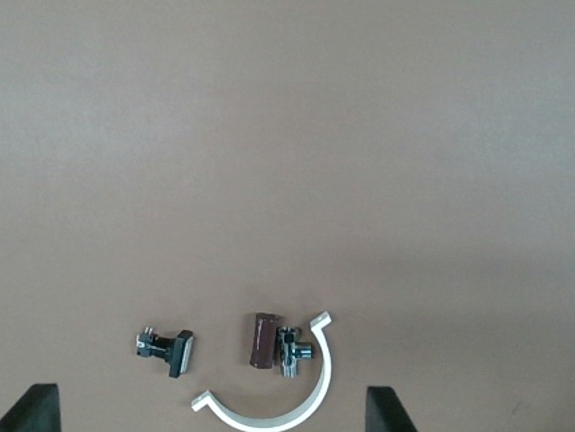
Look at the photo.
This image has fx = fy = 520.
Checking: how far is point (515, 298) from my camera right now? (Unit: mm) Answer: 662
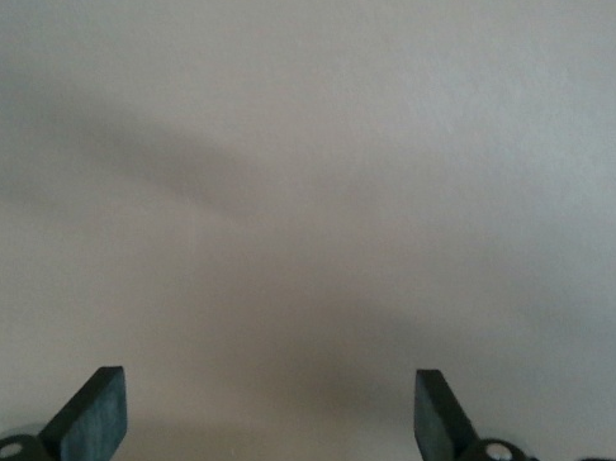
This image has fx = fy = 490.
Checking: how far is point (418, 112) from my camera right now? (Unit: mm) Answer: 291
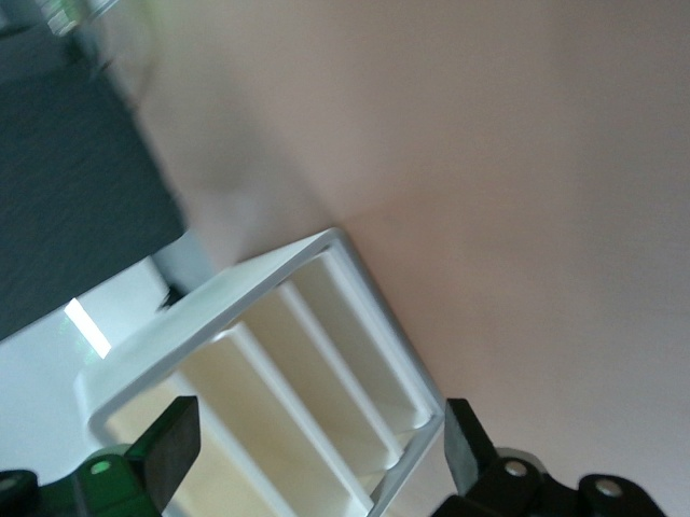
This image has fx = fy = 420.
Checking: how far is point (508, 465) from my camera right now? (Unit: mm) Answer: 106
